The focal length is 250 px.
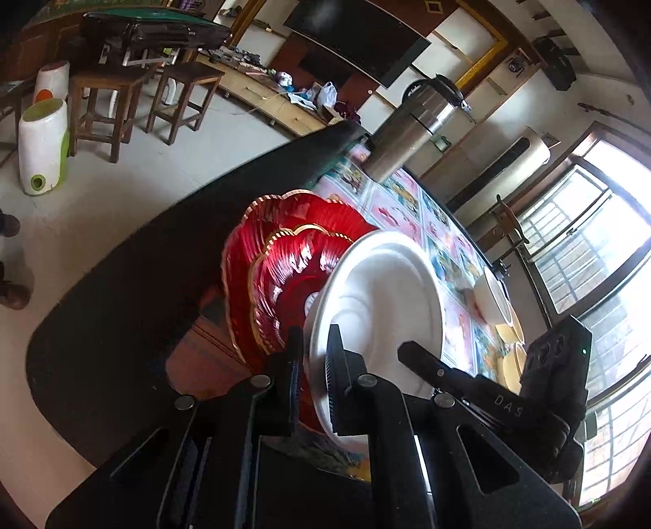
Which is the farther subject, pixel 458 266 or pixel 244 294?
pixel 458 266

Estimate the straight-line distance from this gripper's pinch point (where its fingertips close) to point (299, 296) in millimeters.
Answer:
54

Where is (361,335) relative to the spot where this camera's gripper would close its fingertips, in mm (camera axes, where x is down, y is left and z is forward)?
(15, -35, 44)

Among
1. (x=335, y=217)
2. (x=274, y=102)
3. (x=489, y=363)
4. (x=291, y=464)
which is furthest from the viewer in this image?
(x=274, y=102)

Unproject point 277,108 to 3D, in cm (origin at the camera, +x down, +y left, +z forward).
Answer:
(-140.6, 31.3, 189.8)

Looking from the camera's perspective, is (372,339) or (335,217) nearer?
(372,339)

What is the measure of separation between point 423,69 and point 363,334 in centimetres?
254.4

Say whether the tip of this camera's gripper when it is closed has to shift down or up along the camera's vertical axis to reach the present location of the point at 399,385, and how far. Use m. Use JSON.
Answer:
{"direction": "down", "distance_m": 0.051}

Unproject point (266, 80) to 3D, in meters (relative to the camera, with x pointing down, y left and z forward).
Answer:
(-1.754, 0.431, 1.853)

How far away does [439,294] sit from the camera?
0.555ft

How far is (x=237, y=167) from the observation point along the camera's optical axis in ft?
0.824

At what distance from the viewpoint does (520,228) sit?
4.633 ft

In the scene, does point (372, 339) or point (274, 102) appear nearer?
point (372, 339)

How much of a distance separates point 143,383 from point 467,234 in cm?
93.9

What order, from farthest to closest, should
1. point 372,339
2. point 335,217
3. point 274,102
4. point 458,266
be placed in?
1. point 274,102
2. point 458,266
3. point 335,217
4. point 372,339

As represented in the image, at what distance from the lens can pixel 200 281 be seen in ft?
0.525

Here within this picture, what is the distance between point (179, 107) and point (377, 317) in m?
1.514

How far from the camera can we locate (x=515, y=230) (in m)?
1.593

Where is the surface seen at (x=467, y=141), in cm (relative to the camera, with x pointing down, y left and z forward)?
(-119.0, -146.5, 182.4)

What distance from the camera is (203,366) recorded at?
0.431ft

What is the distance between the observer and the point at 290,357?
9.5 centimetres

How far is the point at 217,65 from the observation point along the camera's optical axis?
159.8cm

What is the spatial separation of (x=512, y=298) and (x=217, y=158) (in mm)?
2170

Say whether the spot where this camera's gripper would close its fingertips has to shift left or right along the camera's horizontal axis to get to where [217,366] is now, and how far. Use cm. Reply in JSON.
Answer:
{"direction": "left", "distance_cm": 5.8}

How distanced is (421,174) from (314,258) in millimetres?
2438

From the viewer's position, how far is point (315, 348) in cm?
10.3

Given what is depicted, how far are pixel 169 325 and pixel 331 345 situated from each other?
0.099 m
